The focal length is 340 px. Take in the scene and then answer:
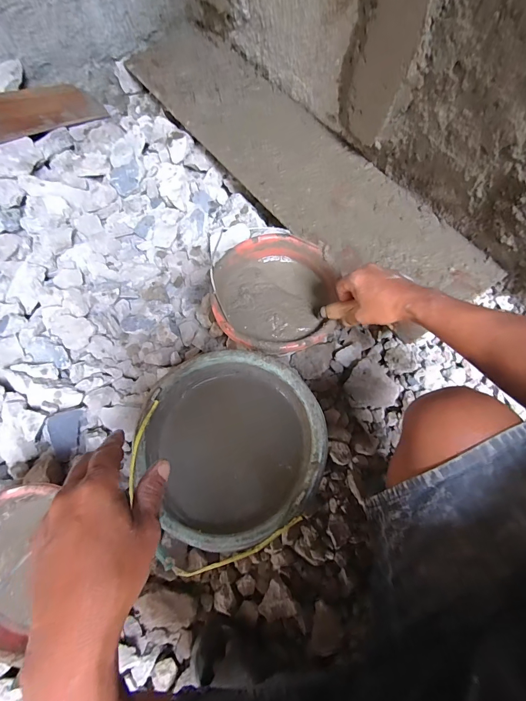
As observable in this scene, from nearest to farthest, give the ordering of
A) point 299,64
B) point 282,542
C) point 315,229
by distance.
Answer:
1. point 282,542
2. point 315,229
3. point 299,64

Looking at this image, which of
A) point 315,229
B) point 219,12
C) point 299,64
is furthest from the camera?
point 219,12

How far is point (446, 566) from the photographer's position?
0.322m

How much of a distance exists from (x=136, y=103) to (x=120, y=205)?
44.4 cm

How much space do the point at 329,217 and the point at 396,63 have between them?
30.3 cm

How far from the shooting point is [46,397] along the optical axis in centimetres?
73.2

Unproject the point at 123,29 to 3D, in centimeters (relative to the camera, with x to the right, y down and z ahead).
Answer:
(-49.0, -112.7, 120.2)

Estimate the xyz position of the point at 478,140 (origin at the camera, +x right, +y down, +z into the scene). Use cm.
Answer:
(40.0, -38.9, 63.6)

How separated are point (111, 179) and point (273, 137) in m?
0.498

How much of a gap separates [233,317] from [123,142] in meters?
0.851

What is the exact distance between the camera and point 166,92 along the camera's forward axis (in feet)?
3.565

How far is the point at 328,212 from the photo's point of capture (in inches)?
32.87

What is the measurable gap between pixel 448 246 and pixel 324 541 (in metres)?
0.685

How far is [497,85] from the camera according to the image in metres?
0.561

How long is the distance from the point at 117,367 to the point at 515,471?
745 mm

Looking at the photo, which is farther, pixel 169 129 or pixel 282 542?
pixel 169 129

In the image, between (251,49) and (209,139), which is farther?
(251,49)

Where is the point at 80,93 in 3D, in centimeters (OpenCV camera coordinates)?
(-64.7, -91.2, 121.8)

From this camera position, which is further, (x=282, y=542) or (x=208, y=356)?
(x=282, y=542)

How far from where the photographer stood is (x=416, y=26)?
23.39 inches

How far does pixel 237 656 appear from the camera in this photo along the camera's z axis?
572 millimetres

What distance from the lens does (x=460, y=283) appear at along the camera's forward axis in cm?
73.3

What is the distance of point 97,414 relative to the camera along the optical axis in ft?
2.438
